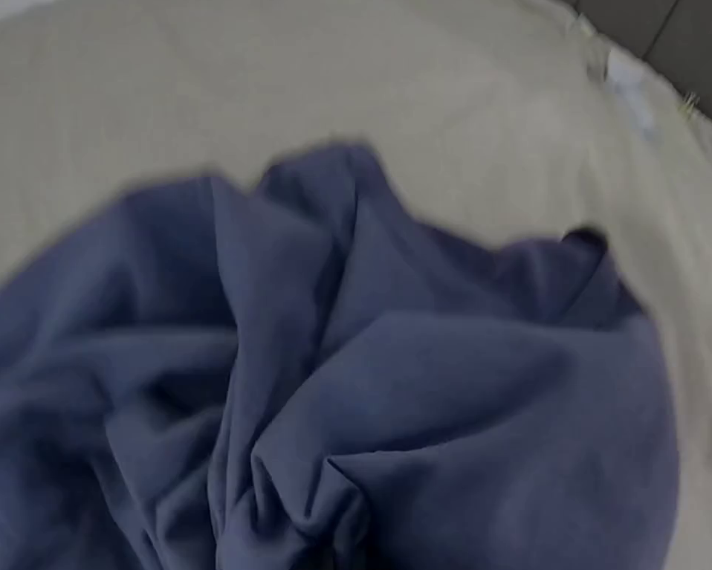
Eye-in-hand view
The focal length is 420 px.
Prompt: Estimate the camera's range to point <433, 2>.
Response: 50.0 centimeters

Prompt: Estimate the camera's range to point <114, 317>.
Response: 13.6 centimeters

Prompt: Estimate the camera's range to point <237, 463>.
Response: 10.6 centimeters

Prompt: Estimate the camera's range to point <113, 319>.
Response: 13.5 centimeters

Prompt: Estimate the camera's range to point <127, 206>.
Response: 14.3 centimeters

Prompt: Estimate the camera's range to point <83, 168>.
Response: 22.6 centimeters

